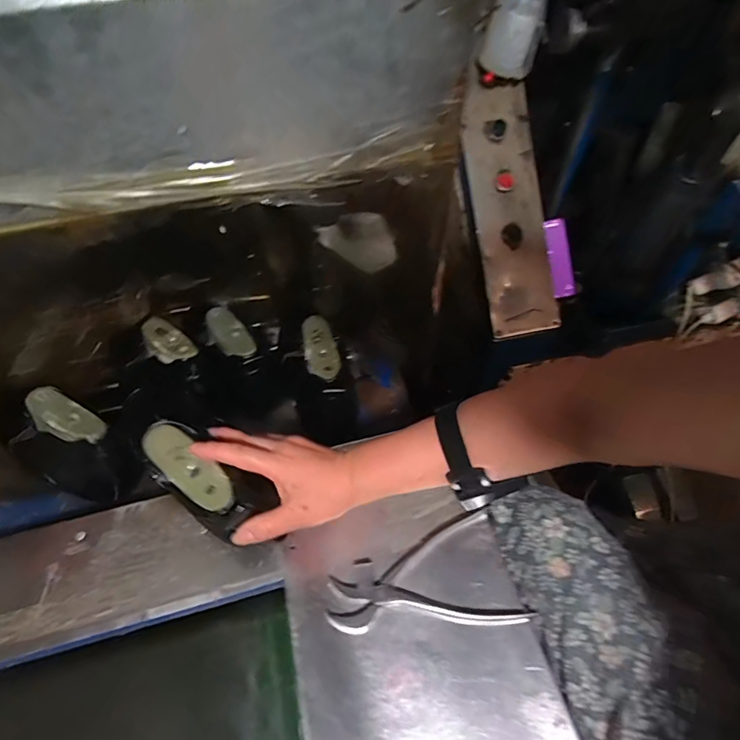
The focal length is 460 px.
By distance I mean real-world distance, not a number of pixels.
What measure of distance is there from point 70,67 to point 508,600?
0.55 meters

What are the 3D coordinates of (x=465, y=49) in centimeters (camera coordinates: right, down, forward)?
(7.0, -23.7, 33.6)

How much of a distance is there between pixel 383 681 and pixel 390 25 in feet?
1.72

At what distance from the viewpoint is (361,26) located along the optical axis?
307 millimetres

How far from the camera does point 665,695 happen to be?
1.190 ft

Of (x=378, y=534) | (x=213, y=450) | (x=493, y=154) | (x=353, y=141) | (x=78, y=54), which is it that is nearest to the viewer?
(x=78, y=54)

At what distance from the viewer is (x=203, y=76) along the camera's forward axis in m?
0.32

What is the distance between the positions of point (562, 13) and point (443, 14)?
15.81 inches

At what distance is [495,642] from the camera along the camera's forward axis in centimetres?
42.2

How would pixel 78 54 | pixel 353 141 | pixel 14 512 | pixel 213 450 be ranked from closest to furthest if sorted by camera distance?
pixel 78 54 → pixel 353 141 → pixel 213 450 → pixel 14 512

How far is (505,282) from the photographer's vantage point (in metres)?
0.82

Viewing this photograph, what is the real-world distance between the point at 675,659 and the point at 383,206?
476mm

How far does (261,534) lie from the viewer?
15.96 inches

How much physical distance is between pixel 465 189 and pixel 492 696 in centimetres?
72.2

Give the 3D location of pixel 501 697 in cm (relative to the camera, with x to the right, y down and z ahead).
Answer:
(11.5, 28.7, 39.9)

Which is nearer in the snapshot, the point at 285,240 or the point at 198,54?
the point at 198,54

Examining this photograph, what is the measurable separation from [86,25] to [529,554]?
52.7cm

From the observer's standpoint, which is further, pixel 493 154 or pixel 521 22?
pixel 493 154

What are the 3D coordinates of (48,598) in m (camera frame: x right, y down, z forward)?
(-0.330, 0.235, 0.467)

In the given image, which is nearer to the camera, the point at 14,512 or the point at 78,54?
the point at 78,54

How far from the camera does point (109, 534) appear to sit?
50.4 cm

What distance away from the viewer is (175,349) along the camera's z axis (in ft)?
1.98

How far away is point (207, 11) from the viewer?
0.28 m
